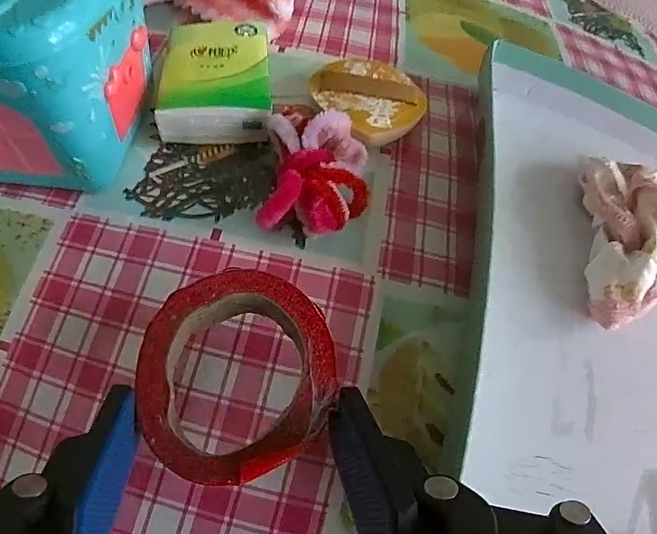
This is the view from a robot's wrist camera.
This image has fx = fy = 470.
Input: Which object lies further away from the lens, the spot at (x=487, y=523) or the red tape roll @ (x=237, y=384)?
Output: The farther one is the red tape roll @ (x=237, y=384).
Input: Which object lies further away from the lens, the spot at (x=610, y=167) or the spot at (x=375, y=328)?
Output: The farther one is the spot at (x=610, y=167).
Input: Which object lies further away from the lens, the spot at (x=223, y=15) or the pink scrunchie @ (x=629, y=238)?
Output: The farther one is the spot at (x=223, y=15).
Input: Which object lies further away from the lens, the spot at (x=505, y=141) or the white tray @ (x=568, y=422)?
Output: The farther one is the spot at (x=505, y=141).
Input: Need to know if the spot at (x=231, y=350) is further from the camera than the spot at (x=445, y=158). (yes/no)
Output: no
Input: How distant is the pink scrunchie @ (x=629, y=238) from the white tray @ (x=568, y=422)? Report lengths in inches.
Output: They're about 3 inches apart.
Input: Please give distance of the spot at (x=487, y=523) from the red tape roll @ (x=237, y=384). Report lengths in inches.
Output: ~4 inches
